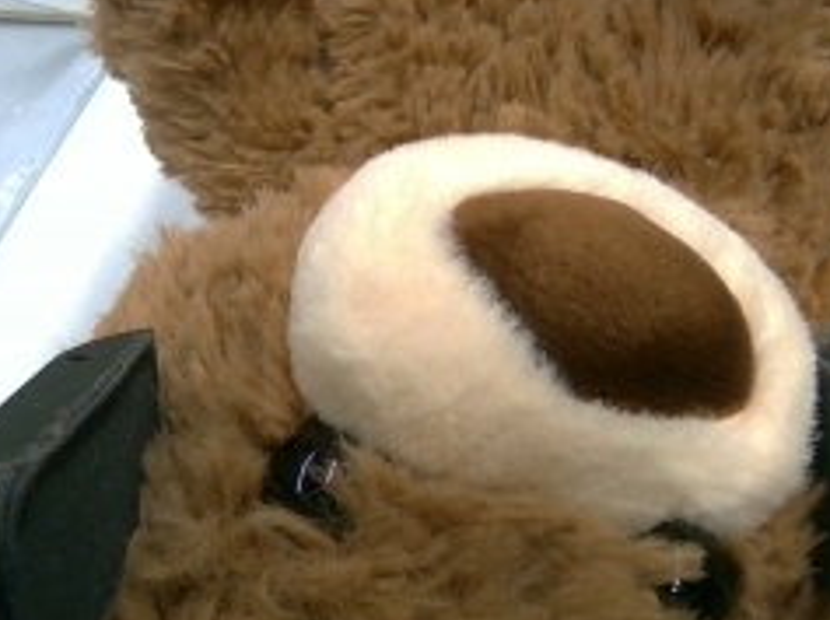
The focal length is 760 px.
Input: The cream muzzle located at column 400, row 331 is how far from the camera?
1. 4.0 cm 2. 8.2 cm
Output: 2
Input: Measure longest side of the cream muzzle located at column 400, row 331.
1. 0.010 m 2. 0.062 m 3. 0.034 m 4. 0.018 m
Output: 2
